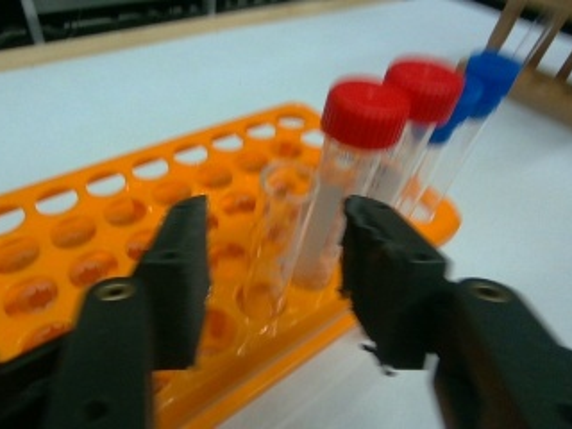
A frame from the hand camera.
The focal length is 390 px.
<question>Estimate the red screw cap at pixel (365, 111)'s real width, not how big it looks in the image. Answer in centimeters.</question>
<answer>1.9 cm.</answer>
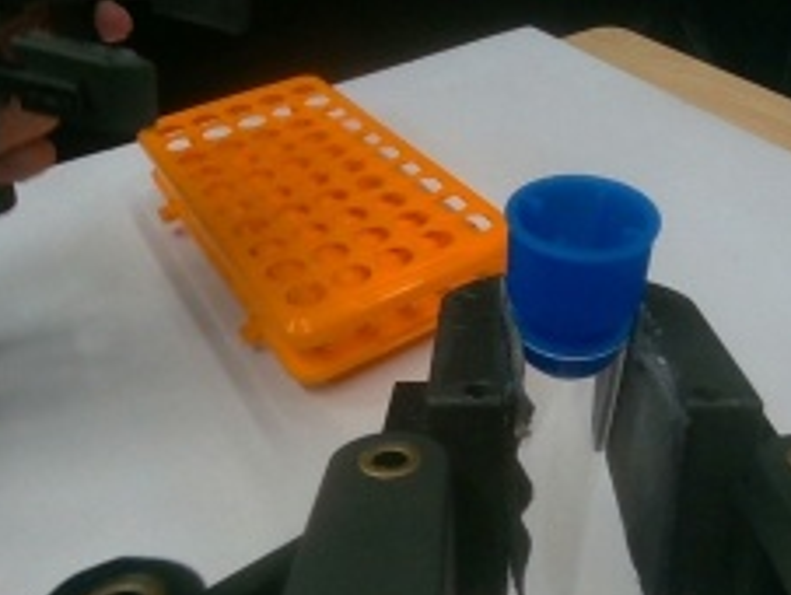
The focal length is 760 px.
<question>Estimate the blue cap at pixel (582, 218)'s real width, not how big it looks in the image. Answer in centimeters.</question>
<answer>1.5 cm.</answer>
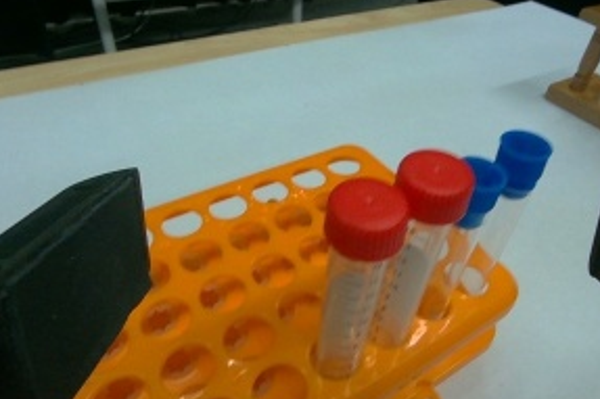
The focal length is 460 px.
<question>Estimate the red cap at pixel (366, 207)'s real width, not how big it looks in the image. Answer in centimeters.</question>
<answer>1.9 cm.</answer>
